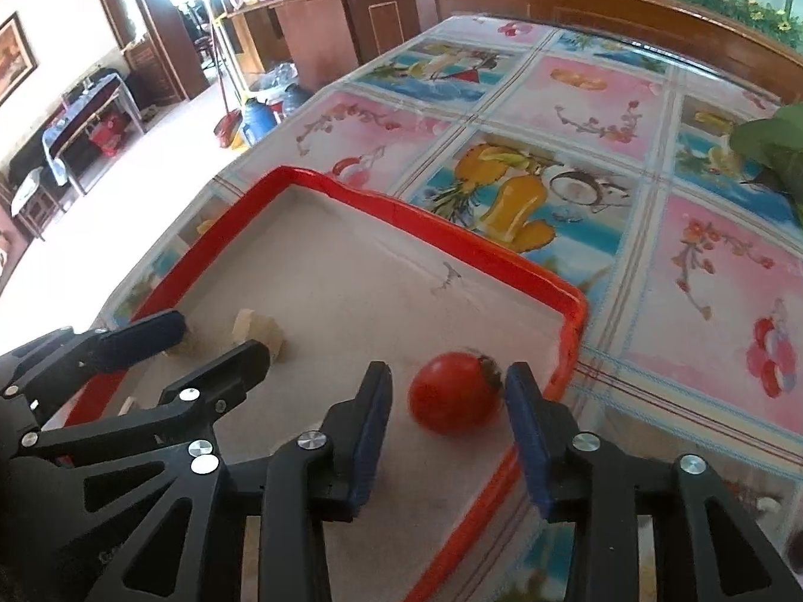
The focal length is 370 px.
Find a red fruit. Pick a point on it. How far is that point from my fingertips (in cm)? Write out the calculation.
Where the fingertips would meet: at (447, 377), depth ≈ 12.9 cm
Red fruit: at (455, 394), depth ≈ 12.1 cm
Forward = object depth − fingertip depth = 12.1 − 12.9 = -0.8 cm
Right of the fingertips ≈ 0.3 cm
Down from the fingertips ≈ 0.3 cm
Straight-line distance = √(forward² + right² + down²) = √((-0.8)² + 0.3² + 0.3²) = 0.9 cm
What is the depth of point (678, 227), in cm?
18.6
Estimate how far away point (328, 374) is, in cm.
15.7
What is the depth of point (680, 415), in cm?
12.9
